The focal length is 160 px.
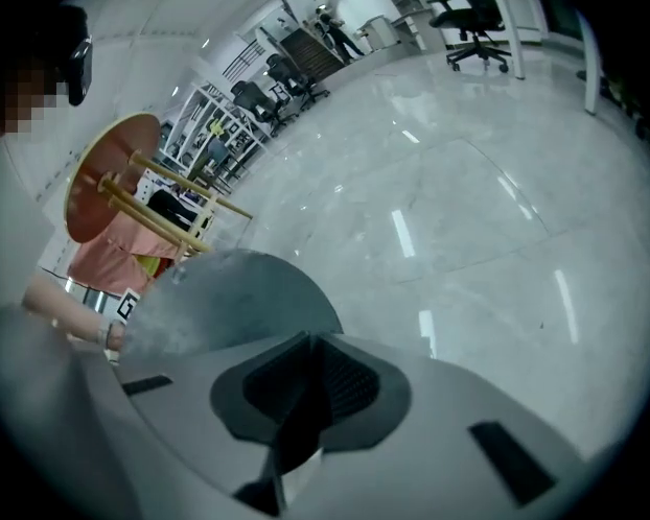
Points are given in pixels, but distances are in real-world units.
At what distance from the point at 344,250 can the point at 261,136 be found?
363.9 centimetres

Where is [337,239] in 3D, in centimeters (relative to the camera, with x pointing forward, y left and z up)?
(44.5, -3.4, 5.8)

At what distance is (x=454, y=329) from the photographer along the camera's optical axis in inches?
8.29

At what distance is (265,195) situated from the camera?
0.967 metres

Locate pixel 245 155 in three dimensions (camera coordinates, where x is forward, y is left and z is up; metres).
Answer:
(2.637, 1.613, 2.145)

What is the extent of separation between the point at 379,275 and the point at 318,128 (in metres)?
1.369

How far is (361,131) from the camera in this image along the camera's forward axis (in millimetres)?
669

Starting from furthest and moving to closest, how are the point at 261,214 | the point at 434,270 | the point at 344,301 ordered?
1. the point at 261,214
2. the point at 344,301
3. the point at 434,270

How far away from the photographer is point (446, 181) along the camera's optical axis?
0.318 metres

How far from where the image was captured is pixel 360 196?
46.5 cm

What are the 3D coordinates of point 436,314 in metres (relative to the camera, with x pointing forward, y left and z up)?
(0.237, -0.194, -0.096)

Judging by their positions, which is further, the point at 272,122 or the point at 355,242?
the point at 272,122

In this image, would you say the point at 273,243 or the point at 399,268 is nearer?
the point at 399,268

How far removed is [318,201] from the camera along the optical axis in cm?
58.4

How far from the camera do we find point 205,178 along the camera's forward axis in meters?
1.729

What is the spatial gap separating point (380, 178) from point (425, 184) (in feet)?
0.478

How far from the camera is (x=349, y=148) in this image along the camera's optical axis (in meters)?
0.642

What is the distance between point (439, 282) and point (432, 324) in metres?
0.077

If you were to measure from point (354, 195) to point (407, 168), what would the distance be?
182mm

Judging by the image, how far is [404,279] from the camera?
0.296 metres

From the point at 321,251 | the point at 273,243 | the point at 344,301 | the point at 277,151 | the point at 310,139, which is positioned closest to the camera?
the point at 344,301

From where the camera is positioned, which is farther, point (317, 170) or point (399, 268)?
point (317, 170)

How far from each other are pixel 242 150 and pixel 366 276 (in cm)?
373.0
